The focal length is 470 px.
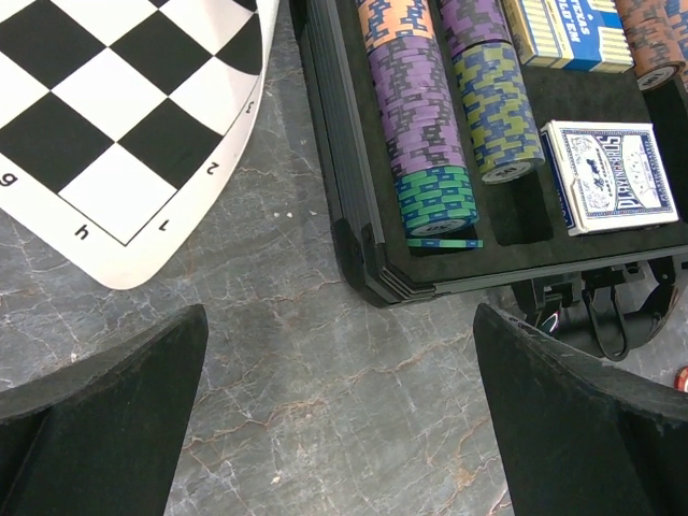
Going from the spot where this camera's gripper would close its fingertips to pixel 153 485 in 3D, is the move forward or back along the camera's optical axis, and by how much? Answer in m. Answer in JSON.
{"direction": "back", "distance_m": 0.042}

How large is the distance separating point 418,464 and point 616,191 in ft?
0.627

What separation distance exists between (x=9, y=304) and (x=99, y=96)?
106 millimetres

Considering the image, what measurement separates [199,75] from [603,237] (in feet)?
0.796

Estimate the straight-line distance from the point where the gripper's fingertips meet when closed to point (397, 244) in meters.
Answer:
0.075

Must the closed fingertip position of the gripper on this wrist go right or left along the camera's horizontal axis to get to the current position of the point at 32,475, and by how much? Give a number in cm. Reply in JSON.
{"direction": "left", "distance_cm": 4.3}

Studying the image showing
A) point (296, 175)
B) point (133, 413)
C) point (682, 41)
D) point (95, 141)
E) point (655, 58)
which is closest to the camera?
point (133, 413)

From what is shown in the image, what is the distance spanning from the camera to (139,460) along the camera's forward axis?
0.100m

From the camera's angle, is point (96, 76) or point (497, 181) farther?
point (497, 181)

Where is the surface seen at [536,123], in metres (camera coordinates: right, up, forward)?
(0.110, 0.077, 0.265)

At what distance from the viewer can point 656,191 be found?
0.281m

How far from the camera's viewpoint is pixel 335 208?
247mm

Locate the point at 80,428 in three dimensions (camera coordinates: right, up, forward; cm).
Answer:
(-4.5, -2.9, 7.8)

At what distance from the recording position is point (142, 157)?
22.8cm

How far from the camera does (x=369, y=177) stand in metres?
0.216

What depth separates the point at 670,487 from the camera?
60mm

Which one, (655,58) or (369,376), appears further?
(655,58)

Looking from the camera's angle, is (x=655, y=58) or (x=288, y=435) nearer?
(x=288, y=435)

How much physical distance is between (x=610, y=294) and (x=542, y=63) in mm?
149

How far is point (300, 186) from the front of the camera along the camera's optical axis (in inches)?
10.20

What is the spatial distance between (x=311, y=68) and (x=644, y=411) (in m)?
0.238

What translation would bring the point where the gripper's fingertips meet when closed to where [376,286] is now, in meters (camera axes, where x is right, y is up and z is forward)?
(0.017, 0.006, 0.068)

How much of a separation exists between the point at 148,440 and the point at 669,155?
0.383 metres

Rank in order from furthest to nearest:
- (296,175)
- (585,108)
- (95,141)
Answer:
(585,108)
(296,175)
(95,141)

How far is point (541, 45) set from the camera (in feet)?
0.884

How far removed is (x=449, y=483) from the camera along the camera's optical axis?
0.827 feet

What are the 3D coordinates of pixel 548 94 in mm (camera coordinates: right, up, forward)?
(121, 97, 274)
